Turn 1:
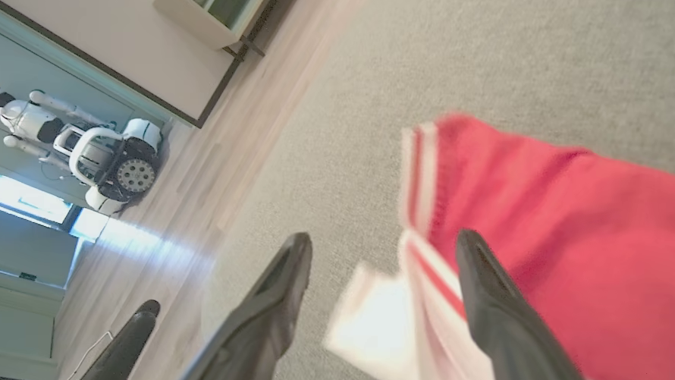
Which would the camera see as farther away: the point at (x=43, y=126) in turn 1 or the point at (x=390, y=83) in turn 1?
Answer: The point at (x=43, y=126) in turn 1.
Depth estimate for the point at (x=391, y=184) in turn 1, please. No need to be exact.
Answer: 9 inches.
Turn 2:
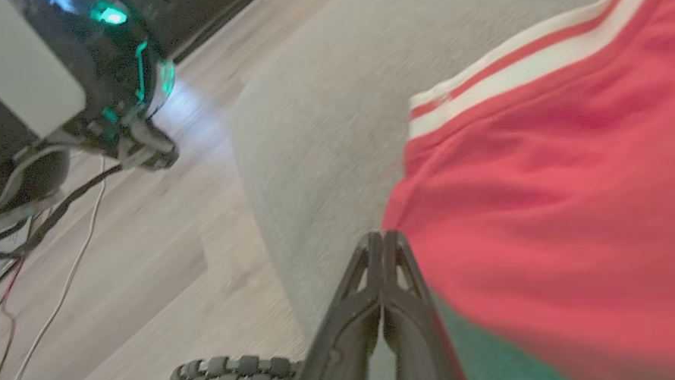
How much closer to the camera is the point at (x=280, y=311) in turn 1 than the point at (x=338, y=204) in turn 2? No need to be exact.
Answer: 6 inches.
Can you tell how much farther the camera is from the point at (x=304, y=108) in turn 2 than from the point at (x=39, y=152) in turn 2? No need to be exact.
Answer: 7 inches.
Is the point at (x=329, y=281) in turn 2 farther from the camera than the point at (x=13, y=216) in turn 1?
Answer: No.
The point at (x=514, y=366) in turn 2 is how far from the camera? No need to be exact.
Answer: 5 inches.
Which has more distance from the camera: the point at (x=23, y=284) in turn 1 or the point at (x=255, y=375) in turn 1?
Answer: The point at (x=23, y=284) in turn 1.
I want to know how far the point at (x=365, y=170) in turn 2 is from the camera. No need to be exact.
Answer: 9 inches.
